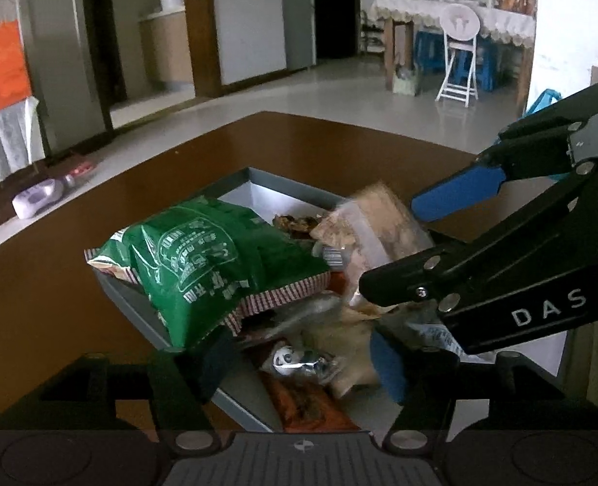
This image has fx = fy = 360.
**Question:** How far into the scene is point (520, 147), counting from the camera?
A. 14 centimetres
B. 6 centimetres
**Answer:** A. 14 centimetres

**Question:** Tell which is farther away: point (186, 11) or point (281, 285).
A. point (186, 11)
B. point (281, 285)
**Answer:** A. point (186, 11)

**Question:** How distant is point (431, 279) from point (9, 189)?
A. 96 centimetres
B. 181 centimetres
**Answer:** B. 181 centimetres

